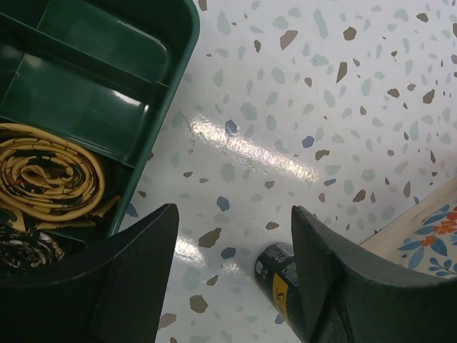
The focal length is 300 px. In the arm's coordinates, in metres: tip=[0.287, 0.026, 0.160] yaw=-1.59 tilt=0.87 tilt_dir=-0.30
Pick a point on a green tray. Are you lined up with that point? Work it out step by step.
Green tray: pixel (96, 47)
Going straight down, the gripper lands at: (191, 183)
Error right in the picture: about -0.082 m
Error up in the picture: about 0.120 m
Picture right, in the arm's axes = (cos(yaw), sin(yaw)) = (cos(-1.59), sin(-1.59)) = (-0.019, -1.000)
Picture up, in the arm's axes = (-sin(yaw), cos(yaw)) = (1.000, -0.019)
Move = error right * picture right + error up * picture up = -0.082 * (-0.019, -1.000) + 0.120 * (1.000, -0.019) = (0.122, 0.080) m
Target = tip + move = (0.287, 0.026) + (0.122, 0.080) = (0.409, 0.106) m
Length of the move = sqrt(0.122^2 + 0.080^2) = 0.146 m
Lined up (within 0.02 m)? 0.146 >= 0.02, so no
